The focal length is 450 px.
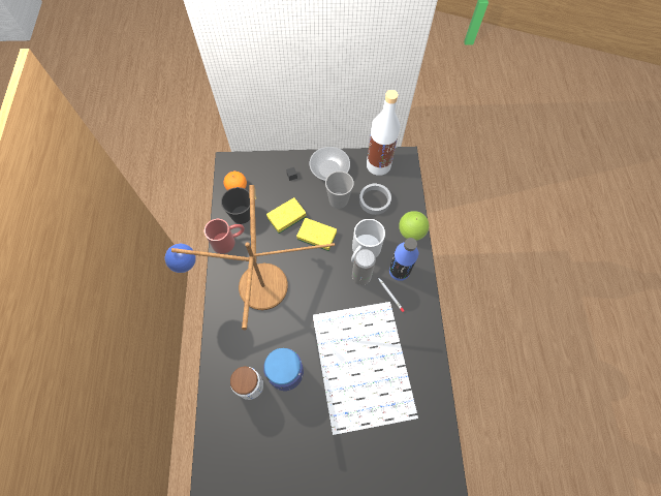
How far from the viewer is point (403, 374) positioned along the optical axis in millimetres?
1129

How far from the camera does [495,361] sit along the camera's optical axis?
2057 mm

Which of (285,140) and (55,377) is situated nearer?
(55,377)

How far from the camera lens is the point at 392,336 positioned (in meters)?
1.168

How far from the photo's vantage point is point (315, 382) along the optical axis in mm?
1119

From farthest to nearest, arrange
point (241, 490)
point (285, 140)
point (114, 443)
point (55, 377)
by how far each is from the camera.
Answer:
point (285, 140), point (114, 443), point (55, 377), point (241, 490)

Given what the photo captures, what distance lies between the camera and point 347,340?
3.814 ft

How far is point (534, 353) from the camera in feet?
6.797

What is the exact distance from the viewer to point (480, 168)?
248.1 centimetres

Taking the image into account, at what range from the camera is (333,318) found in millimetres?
1185

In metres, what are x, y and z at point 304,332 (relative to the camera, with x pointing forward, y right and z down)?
(1.170, -0.068, 0.219)

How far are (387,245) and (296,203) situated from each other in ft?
0.941

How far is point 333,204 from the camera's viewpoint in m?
1.300

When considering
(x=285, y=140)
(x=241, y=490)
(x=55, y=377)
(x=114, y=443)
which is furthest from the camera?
(x=285, y=140)

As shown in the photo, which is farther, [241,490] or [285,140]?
[285,140]

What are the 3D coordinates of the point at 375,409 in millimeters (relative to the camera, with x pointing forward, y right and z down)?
(1095, 109, 393)

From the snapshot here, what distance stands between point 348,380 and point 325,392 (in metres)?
0.063

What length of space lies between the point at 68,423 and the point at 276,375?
0.570 metres

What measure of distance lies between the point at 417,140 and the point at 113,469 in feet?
6.881

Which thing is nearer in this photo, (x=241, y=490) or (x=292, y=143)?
(x=241, y=490)

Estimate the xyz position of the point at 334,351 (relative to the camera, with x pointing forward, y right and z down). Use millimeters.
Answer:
(1150, 9, 265)

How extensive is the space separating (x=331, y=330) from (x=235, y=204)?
45.6 centimetres

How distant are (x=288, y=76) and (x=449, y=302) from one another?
4.308 feet
